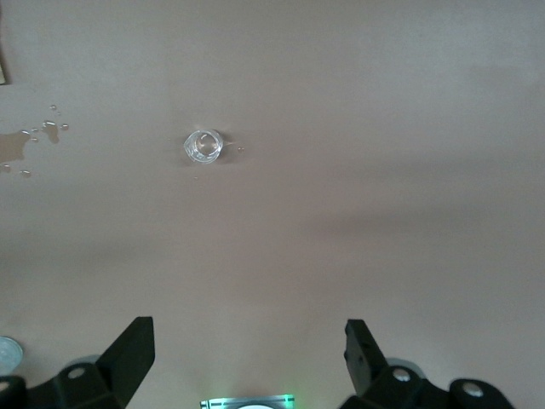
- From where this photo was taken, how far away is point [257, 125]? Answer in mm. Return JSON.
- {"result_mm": 524}
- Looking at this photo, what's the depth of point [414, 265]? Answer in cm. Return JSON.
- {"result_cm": 61.2}
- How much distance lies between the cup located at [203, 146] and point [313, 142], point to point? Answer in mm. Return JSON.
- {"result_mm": 179}
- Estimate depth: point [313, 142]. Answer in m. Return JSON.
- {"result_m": 0.536}
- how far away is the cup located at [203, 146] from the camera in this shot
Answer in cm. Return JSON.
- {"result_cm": 52.9}
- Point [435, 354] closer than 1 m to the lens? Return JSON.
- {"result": true}
